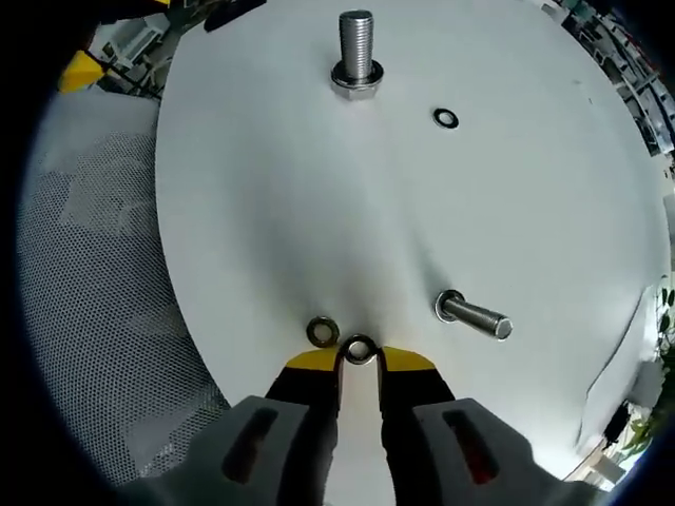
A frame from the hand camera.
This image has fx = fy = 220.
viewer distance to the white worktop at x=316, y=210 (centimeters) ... 12.9
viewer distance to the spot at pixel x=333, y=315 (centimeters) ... 12.5
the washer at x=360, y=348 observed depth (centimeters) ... 12.3
